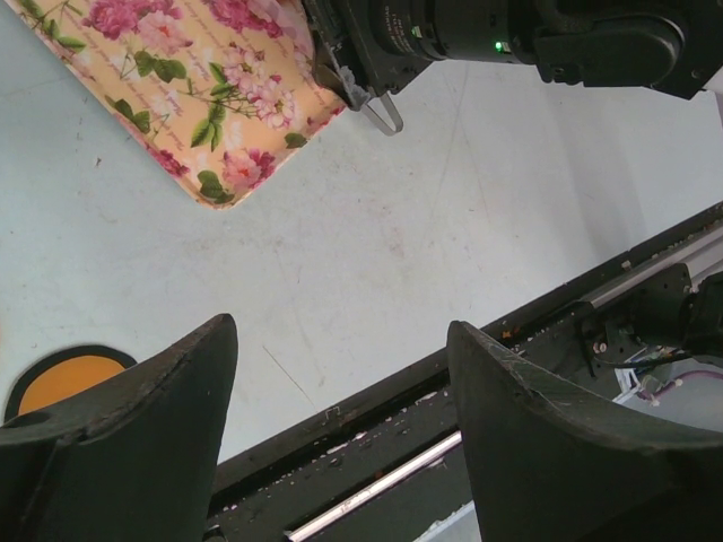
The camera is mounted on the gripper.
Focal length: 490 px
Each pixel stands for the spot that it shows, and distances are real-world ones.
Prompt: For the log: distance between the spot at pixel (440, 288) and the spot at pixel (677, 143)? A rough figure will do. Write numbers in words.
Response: forty-one centimetres

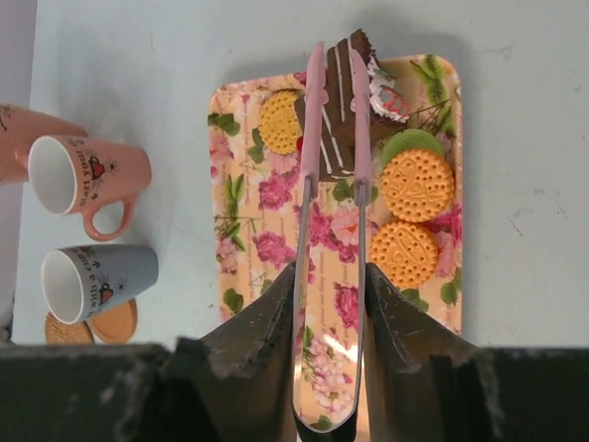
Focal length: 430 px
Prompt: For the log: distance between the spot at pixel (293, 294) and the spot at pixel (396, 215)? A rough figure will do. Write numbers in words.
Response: eighteen centimetres

